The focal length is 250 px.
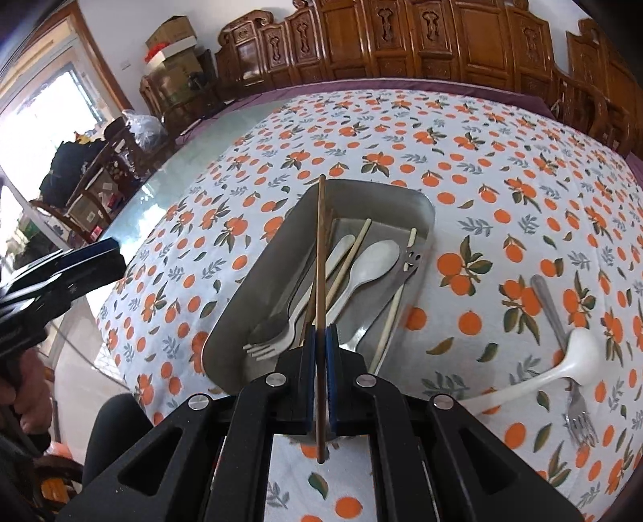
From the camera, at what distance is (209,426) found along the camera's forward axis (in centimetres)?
6.1

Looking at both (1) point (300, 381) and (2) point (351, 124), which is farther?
(2) point (351, 124)

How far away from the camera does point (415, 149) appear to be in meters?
0.32

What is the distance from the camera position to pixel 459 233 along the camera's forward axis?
22.3cm

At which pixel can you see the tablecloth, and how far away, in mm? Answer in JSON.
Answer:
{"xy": [462, 153], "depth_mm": 292}

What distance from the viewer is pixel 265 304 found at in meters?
0.22

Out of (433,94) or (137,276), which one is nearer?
(137,276)

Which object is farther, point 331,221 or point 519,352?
point 331,221

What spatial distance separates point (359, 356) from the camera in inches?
3.84

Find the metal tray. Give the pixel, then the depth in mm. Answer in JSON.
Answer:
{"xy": [257, 289], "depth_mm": 206}

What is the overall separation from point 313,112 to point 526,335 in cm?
59.5

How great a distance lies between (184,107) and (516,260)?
6.404 ft

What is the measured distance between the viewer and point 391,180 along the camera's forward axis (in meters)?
0.29

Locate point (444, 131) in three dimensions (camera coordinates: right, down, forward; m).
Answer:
(0.211, -0.238, 0.334)

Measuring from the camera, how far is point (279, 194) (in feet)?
1.11

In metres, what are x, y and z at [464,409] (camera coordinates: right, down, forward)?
(0.046, 0.044, 0.060)

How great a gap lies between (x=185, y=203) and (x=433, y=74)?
1183 millimetres

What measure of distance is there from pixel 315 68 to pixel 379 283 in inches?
56.70

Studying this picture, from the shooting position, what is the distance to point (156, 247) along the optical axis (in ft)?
1.23
